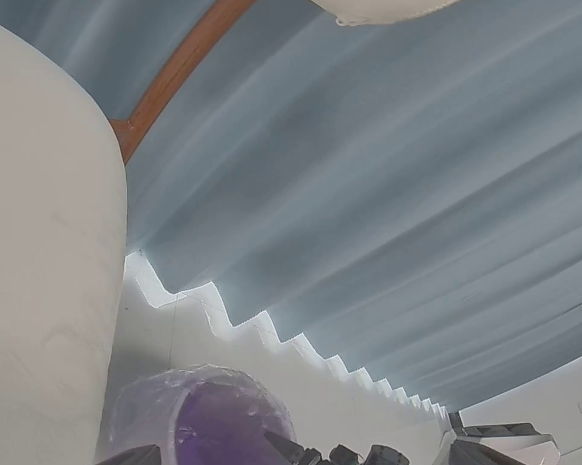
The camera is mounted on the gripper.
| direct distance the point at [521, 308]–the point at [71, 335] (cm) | 129 |
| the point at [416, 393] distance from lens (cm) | 145 |
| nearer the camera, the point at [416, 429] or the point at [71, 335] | point at [71, 335] |
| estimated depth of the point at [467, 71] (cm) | 40 |
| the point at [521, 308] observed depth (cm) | 96 |
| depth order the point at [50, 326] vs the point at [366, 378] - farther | point at [366, 378] |
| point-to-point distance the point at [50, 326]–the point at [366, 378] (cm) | 136 |
